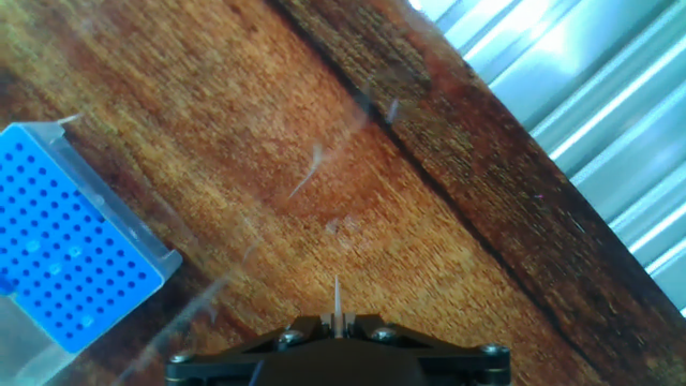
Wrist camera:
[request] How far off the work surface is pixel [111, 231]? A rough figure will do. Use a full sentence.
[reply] Measured up from the work surface, pixel [111, 231] is at 0.03 meters.
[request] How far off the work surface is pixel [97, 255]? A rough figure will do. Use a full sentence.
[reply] Measured up from the work surface, pixel [97, 255] is at 0.03 meters.
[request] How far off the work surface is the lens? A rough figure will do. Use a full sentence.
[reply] The camera is 0.29 meters above the work surface.
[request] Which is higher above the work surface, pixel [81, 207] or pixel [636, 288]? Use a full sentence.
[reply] Of pixel [81, 207] and pixel [636, 288], pixel [81, 207] is higher.
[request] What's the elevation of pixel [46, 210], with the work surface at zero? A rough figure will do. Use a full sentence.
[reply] Pixel [46, 210] is 0.03 meters above the work surface.
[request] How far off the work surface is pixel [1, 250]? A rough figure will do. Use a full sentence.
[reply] Measured up from the work surface, pixel [1, 250] is at 0.04 meters.
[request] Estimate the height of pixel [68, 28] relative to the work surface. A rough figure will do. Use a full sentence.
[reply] Relative to the work surface, the height of pixel [68, 28] is 0.00 meters.
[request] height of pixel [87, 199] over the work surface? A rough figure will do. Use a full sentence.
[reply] Measured up from the work surface, pixel [87, 199] is at 0.03 meters.
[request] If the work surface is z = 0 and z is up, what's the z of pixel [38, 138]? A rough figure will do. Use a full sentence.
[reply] Pixel [38, 138] is 0.03 meters above the work surface.
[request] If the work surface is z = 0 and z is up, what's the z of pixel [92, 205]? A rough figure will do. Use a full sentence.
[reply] Relative to the work surface, the height of pixel [92, 205] is 0.03 meters.
